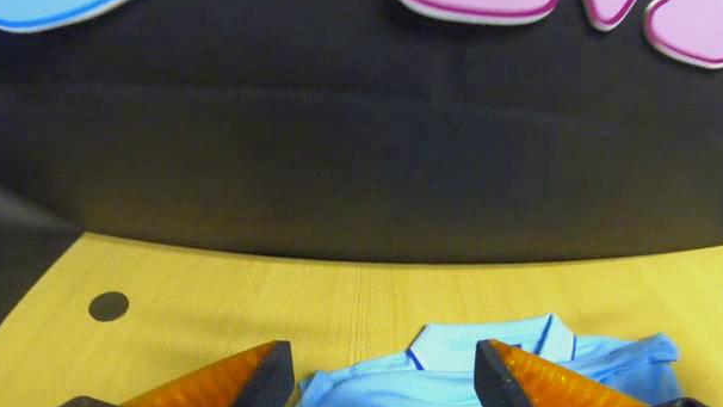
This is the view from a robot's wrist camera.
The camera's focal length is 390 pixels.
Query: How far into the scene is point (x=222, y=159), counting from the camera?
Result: approximately 324 millimeters
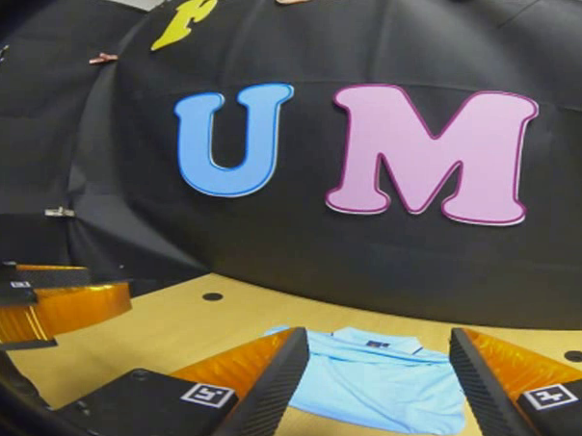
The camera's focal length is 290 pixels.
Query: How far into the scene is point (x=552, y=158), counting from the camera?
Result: approximately 348 millimeters
